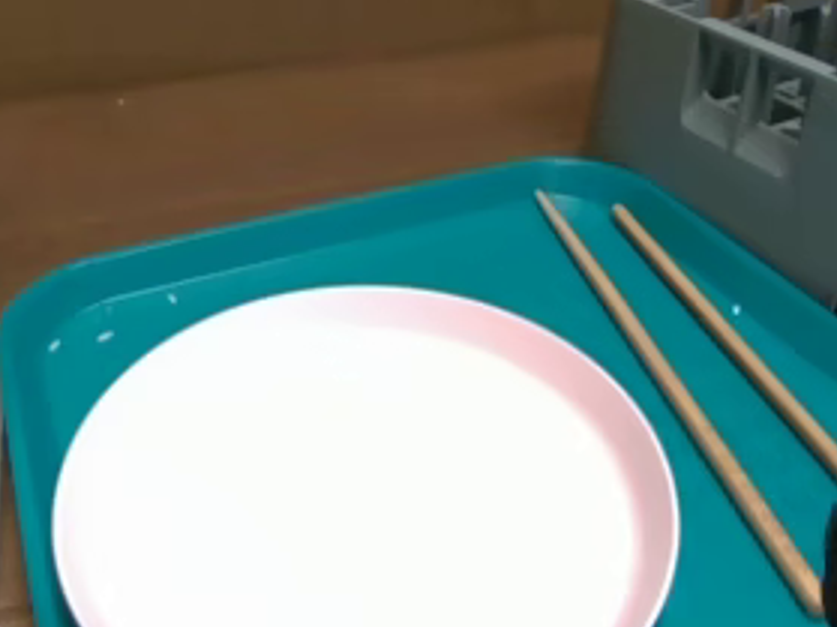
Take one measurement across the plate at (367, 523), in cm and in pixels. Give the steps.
Actual size ≈ 18.5 cm
Opposite edges: (55, 501), (676, 501)
Size in pixels = 676 - 55 = 621 px
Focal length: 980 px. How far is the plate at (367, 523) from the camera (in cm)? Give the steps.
Depth = focal length * actual size / size in pixels = 980 * 18.5 / 621 = 29.2 cm
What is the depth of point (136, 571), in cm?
28.0
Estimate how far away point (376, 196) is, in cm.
45.2
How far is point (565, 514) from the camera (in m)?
0.30
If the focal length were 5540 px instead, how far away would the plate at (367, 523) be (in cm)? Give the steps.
Depth = focal length * actual size / size in pixels = 5540 * 18.5 / 621 = 165.0 cm
